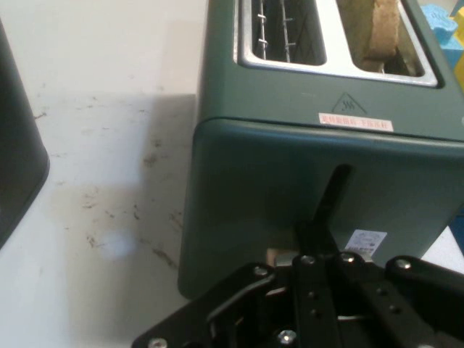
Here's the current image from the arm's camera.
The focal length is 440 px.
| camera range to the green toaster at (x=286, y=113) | 0.176 meters |
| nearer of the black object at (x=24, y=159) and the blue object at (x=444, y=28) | The black object |
